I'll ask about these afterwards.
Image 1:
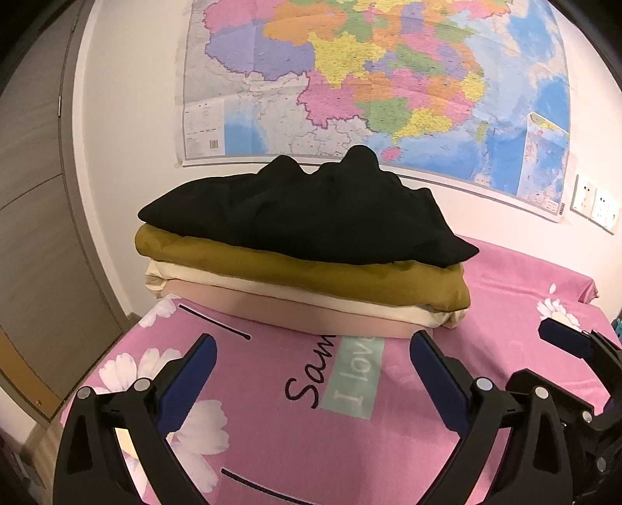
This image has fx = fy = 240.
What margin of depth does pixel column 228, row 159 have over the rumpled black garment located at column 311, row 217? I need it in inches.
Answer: 7.7 in farther.
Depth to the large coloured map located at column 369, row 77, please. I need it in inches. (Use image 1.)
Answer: The large coloured map located at column 369, row 77 sits about 11.4 in away.
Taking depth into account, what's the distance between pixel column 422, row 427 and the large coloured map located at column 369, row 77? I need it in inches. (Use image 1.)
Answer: 17.9 in or so.
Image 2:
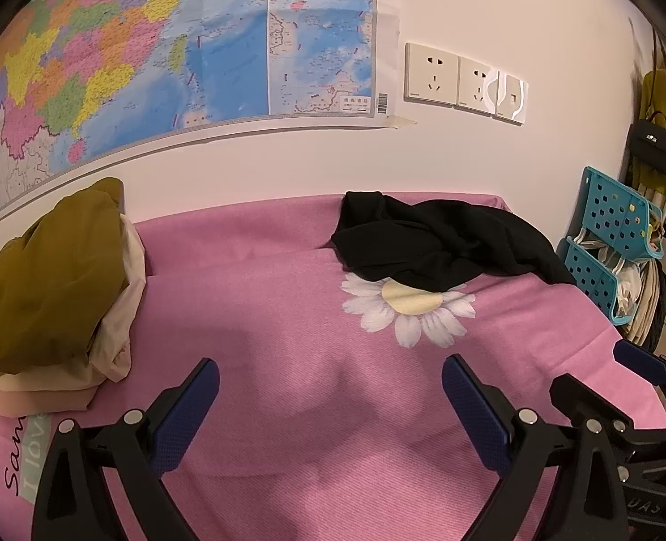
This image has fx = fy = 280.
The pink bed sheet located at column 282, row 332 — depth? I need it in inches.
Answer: Roughly 8.2 in from the viewpoint.
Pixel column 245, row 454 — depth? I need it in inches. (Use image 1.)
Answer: 5.3 in.
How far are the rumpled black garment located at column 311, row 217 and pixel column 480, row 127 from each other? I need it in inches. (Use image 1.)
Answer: Estimated: 13.0 in.
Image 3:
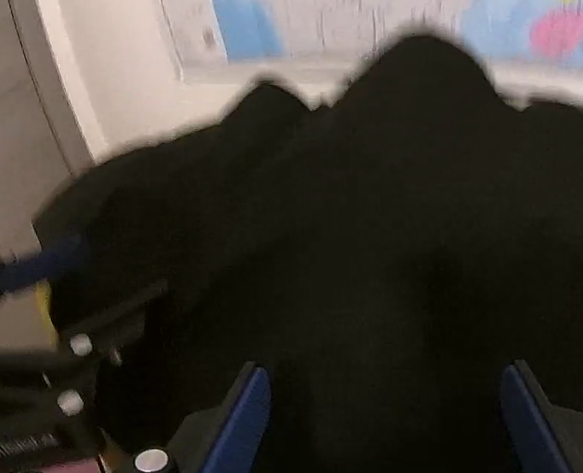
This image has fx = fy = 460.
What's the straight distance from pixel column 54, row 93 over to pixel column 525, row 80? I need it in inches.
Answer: Somewhere around 43.0 in.
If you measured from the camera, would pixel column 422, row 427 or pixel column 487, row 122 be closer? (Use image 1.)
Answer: The nearer one is pixel column 422, row 427.
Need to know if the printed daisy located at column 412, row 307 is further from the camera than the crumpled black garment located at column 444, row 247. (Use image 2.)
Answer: No
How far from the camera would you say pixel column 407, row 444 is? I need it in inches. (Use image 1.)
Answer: Somewhere near 5.5 in.
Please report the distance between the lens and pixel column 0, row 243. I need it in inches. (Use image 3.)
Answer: That's 38.1 in.
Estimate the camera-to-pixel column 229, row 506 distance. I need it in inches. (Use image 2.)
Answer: That's 4.0 in.
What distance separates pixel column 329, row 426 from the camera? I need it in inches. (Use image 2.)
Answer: I'd estimate 5.9 in.
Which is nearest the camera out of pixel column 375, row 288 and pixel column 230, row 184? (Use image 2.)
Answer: The nearer one is pixel column 375, row 288.
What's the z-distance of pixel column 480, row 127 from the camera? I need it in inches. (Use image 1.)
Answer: Maybe 10.6 in.
